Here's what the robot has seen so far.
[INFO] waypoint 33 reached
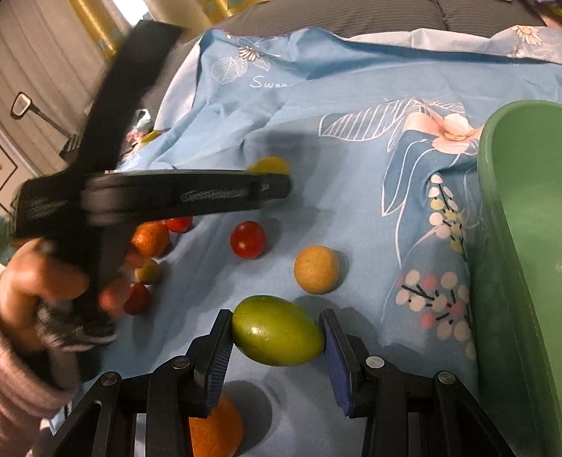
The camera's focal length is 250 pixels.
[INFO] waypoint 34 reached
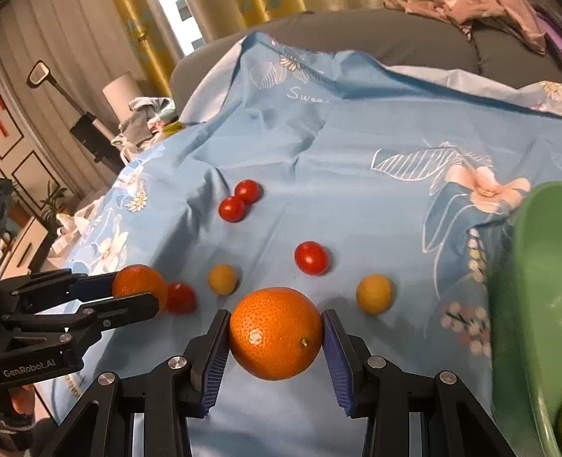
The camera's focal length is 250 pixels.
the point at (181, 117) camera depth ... 58 cm
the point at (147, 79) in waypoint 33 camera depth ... 8 cm
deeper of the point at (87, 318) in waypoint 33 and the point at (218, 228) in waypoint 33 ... the point at (218, 228) in waypoint 33
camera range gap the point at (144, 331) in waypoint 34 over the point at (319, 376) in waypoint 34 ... 5 cm
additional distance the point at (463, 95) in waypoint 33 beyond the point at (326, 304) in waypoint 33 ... 7 cm
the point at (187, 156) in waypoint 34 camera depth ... 39 cm
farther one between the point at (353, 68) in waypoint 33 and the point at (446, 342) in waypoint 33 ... the point at (353, 68) in waypoint 33
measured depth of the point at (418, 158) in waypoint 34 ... 22 cm
